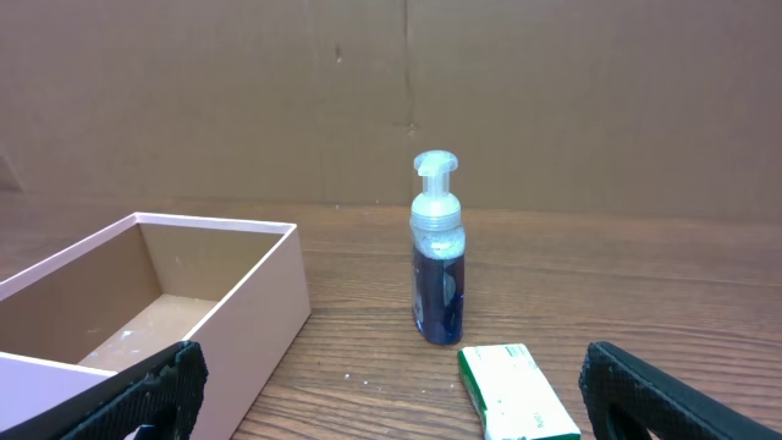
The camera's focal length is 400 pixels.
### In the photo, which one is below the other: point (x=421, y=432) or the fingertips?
Point (x=421, y=432) appears below the fingertips in the photo.

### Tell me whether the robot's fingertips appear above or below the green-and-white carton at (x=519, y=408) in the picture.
In the picture, the robot's fingertips are above the green-and-white carton at (x=519, y=408).

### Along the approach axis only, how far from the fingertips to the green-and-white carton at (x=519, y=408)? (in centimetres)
11.4 centimetres more.

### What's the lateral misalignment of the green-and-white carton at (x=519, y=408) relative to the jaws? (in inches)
About 3.4 inches to the right, I think.

